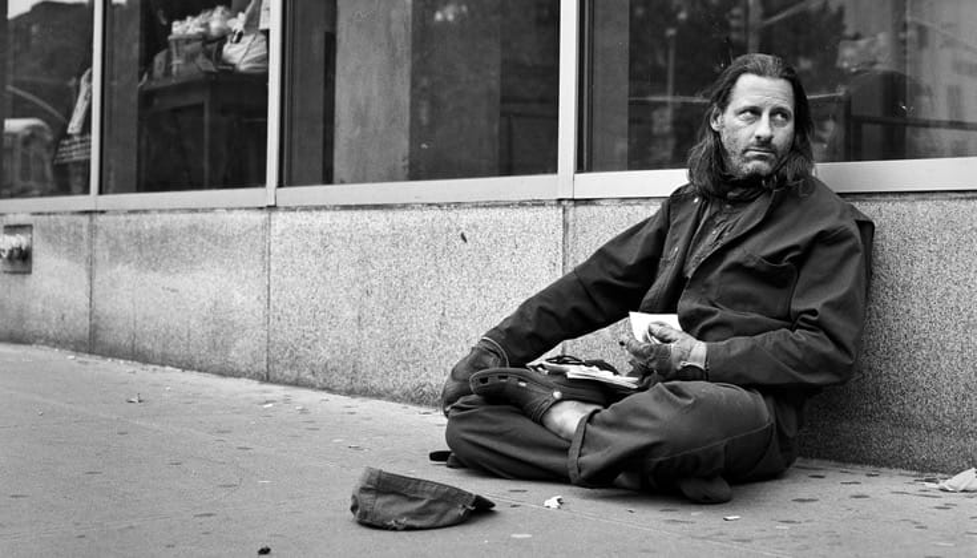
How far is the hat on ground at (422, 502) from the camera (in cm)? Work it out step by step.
Opposite edges: (358, 480), (493, 510)
Actual size: about 36.9 cm
Size in the image = sqrt((493 - 358)^2 + (510 - 480)^2) = 138 px
Focal length: about 1400 px
Distance = focal length * actual size / size in the image = 1400 * 36.9 / 138 = 374.3 cm
